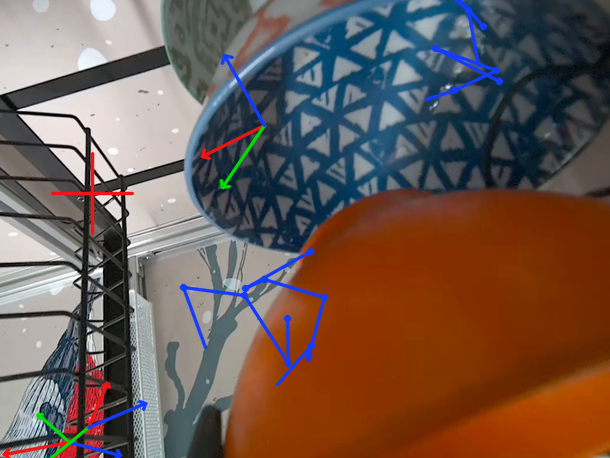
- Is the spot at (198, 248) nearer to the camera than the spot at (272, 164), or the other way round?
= spot at (272, 164)
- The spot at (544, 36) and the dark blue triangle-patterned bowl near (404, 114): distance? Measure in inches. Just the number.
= 2.2
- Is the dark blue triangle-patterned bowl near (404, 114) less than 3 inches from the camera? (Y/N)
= N
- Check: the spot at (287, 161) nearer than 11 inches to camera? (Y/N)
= Y
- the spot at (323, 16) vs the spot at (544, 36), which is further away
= spot at (544, 36)
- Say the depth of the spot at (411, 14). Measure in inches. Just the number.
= 5.3
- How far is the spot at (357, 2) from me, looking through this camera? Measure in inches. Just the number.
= 3.0
